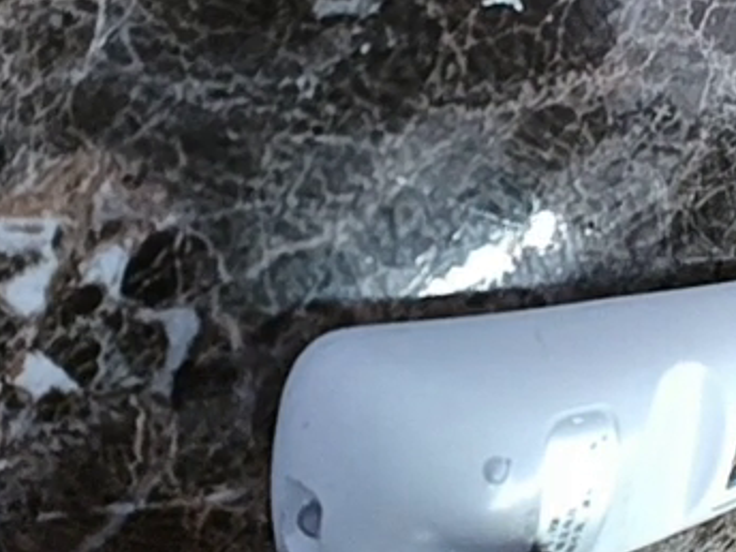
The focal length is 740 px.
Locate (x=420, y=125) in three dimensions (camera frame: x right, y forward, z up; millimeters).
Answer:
(7, 92, 19)

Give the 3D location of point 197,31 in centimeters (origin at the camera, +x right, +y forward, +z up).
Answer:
(-1.9, 7.7, 2.7)

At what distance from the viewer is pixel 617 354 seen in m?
0.097

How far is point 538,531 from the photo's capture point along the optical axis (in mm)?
92

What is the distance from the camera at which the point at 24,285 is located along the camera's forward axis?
7.7 cm

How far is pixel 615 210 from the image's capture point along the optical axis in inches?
4.34

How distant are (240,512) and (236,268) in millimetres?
35

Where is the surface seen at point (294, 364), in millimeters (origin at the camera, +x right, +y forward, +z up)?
(-9, 93, -11)

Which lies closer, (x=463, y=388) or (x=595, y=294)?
(x=463, y=388)

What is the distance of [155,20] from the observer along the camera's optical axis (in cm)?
7.5

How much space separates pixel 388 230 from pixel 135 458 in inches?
1.74

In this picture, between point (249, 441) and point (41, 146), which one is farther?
point (249, 441)

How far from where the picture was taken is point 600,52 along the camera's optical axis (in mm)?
101

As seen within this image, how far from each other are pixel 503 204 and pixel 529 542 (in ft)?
0.152

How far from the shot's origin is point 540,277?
0.107 meters

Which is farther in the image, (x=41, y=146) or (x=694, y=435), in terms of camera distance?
(x=694, y=435)

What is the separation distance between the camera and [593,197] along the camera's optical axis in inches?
4.24

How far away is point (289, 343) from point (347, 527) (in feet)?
0.080

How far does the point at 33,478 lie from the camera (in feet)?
0.276

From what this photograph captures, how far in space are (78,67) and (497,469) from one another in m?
0.067

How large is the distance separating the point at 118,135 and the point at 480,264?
2.04 inches
